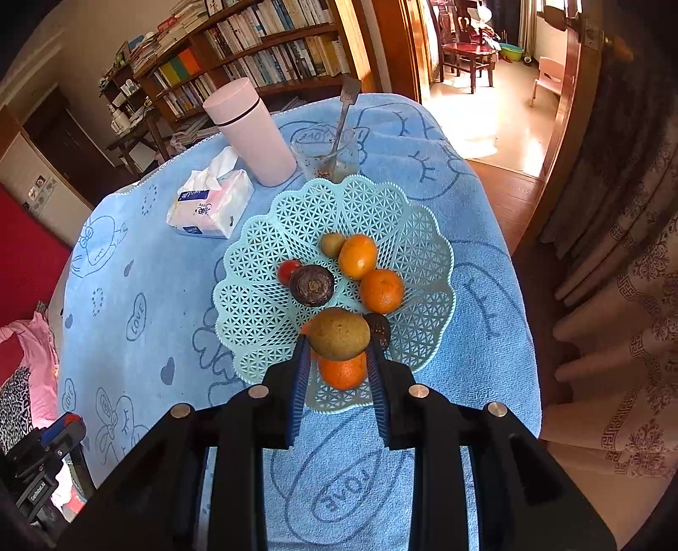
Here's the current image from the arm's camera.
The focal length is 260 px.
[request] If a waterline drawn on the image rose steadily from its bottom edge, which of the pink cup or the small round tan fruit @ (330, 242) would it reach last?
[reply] The pink cup
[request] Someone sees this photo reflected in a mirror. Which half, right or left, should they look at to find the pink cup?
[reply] Right
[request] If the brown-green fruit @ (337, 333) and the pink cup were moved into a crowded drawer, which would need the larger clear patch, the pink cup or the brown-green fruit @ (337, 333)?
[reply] The pink cup
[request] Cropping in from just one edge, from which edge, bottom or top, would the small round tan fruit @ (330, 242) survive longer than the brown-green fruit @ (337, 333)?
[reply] Bottom
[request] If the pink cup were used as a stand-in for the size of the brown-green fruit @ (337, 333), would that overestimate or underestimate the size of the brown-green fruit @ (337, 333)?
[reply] Overestimate
